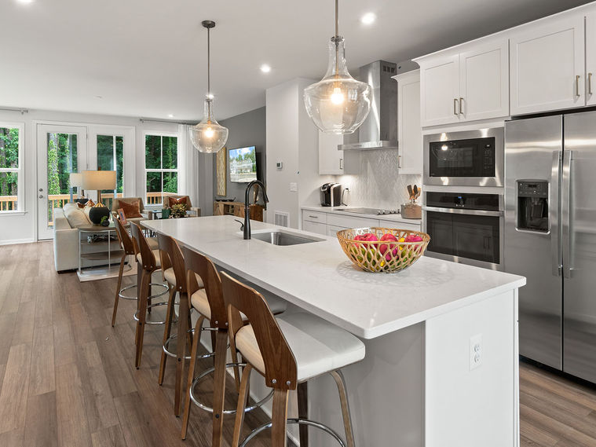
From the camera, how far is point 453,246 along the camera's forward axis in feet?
10.6

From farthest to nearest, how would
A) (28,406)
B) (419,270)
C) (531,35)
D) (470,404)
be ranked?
1. (531,35)
2. (28,406)
3. (419,270)
4. (470,404)

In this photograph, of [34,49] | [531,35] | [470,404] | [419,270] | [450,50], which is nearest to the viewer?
[470,404]

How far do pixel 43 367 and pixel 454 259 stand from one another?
3083 millimetres

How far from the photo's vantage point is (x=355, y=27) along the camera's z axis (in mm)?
3489

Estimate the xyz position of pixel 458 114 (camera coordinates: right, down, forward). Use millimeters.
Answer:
(1263, -862, 3165)

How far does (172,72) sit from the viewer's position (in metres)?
4.95

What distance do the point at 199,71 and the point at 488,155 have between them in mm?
3555

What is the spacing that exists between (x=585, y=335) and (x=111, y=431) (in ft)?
8.89

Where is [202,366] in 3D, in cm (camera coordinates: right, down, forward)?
(-64, 96, 266)

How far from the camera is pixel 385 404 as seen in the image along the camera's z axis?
1369 millimetres

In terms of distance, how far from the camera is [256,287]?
2.27m

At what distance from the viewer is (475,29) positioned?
3562 mm

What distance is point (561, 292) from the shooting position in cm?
253

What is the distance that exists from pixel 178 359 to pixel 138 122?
765 centimetres

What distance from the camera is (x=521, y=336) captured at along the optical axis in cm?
279

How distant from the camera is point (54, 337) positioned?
313 centimetres

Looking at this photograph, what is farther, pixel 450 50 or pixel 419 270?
pixel 450 50

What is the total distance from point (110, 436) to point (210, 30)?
325cm

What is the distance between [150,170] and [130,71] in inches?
165

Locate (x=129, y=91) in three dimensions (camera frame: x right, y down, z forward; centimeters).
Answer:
(-255, -199, 596)

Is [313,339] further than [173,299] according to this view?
No

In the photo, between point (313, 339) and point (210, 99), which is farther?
point (210, 99)
